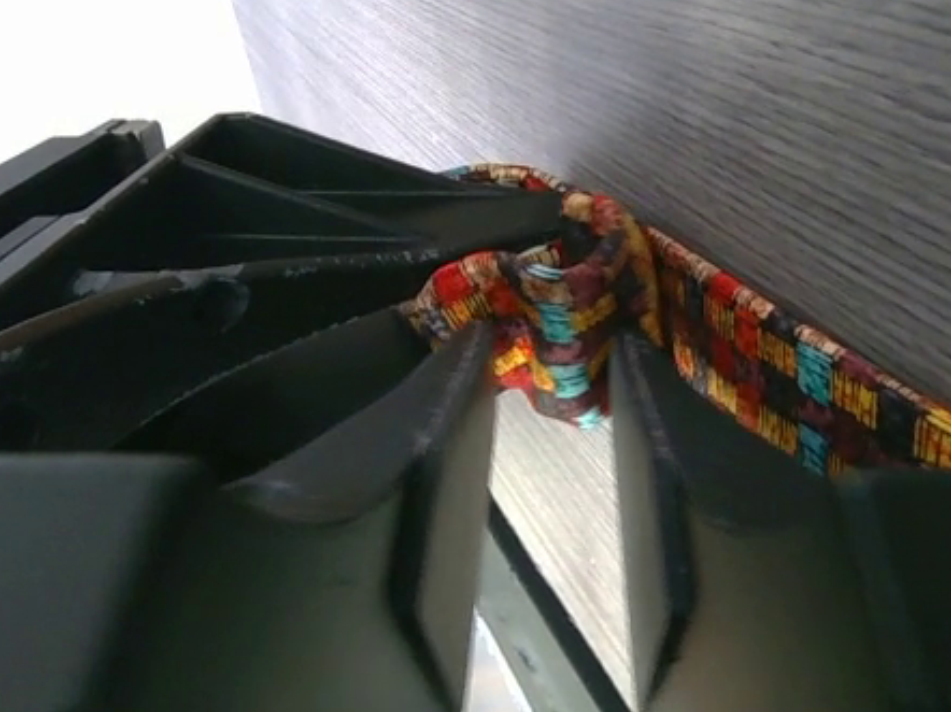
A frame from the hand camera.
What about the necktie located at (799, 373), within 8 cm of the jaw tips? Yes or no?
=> yes
